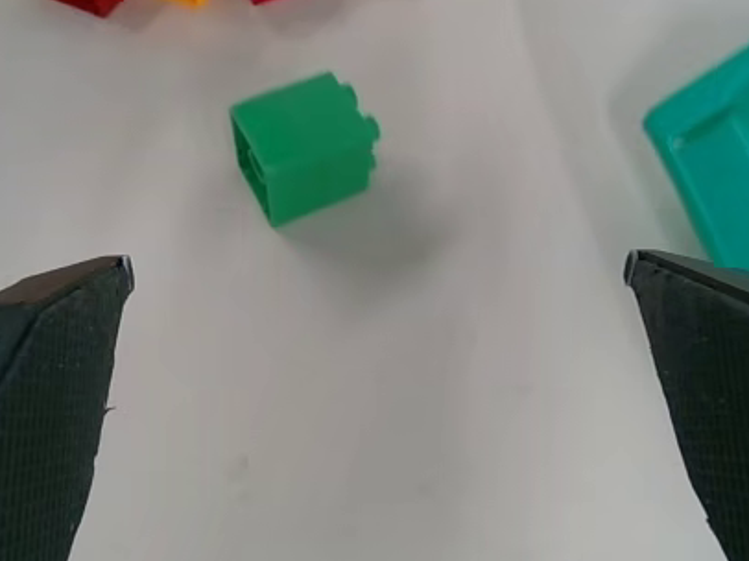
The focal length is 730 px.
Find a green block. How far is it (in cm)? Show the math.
Position in the image: (305, 141)
Opposite edges: (285, 88), (331, 202)
Apparent size = √((331 − 285)² + (202 − 88)²) = 123 px
Actual size ≈ 4.0 cm
Distance from the camera = focal length × actual size / apparent size = 730 × 4.0 / 123 = 23.7 cm
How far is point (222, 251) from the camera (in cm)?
23.5
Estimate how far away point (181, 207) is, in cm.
24.3
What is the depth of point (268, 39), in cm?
28.7
